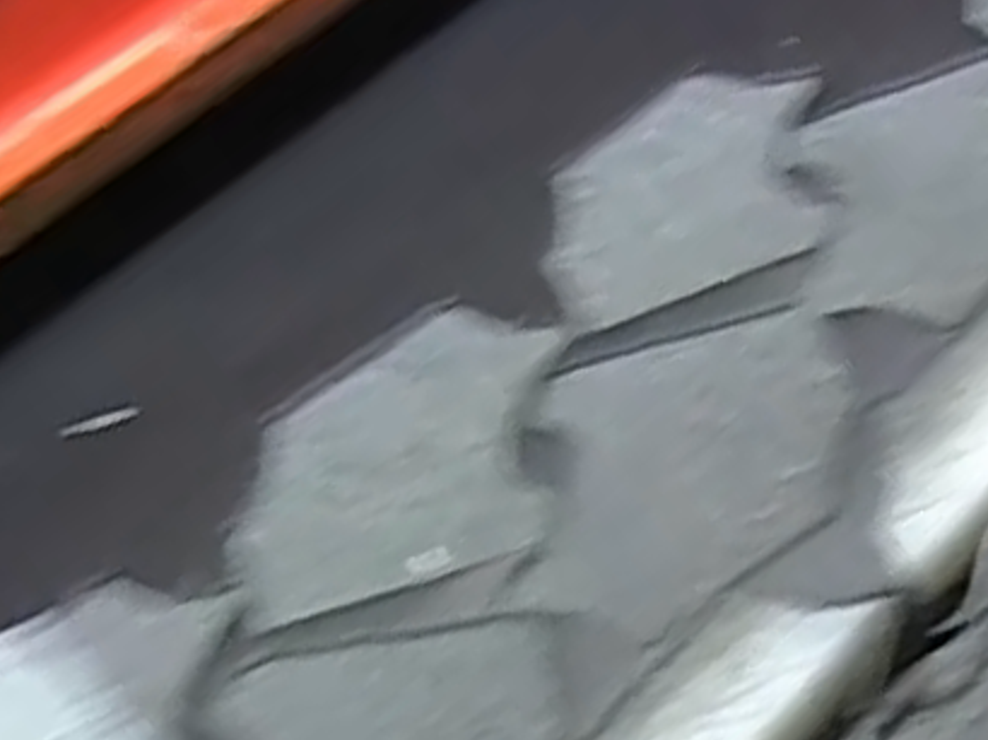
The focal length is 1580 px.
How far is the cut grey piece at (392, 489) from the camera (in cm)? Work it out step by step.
Edge pixels: (233, 523), (544, 523)
Actual span ≈ 10.8 cm
Apparent span = 544 − 233 = 311 px
Depth = focal length × actual span / apparent span = 1580 × 10.8 / 311 = 54.9 cm
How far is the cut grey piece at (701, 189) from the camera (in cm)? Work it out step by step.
Edge pixels: (550, 193), (817, 92)
Actual span ≈ 11.2 cm
Apparent span = √((817 − 550)² + (193 − 92)²) = 285 px
Depth = focal length × actual span / apparent span = 1580 × 11.2 / 285 = 62.1 cm
